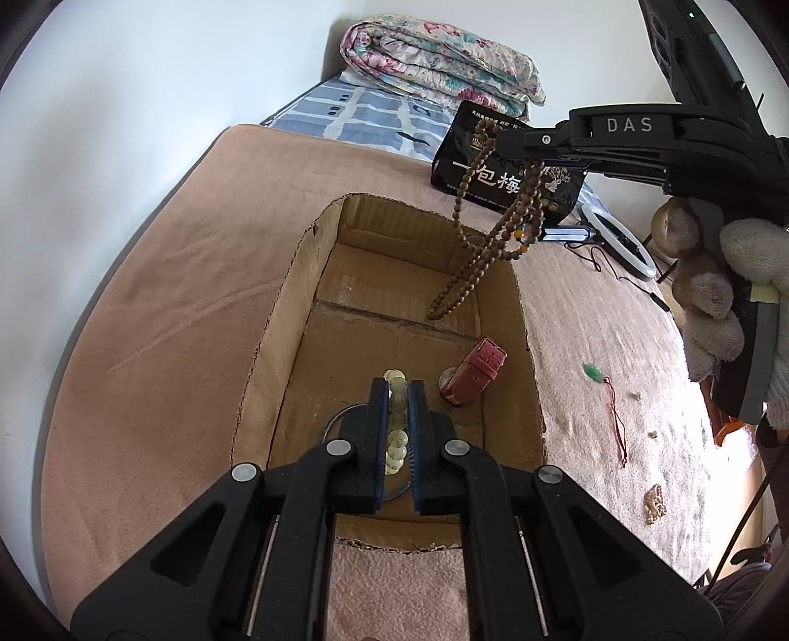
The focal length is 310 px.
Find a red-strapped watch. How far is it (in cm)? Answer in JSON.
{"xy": [483, 364], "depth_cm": 19.3}
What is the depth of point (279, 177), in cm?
35.0
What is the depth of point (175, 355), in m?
0.187
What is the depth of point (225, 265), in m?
0.249
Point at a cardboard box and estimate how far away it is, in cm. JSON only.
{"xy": [368, 270], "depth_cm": 28.6}
